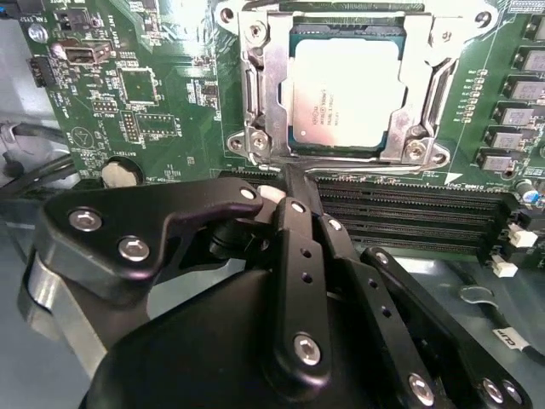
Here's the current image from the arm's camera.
- In this picture, how far from the camera is the motherboard located at (153, 102)? No need to be exact.
- Roughly 6 inches.
- Which of the two, the spot at pixel (382, 285) or the spot at pixel (268, 32), is further from the camera?
- The spot at pixel (268, 32) lies farther out.
- distance from camera to the spot at pixel (227, 93)? No need to be exact.
- It's about 6 inches away.
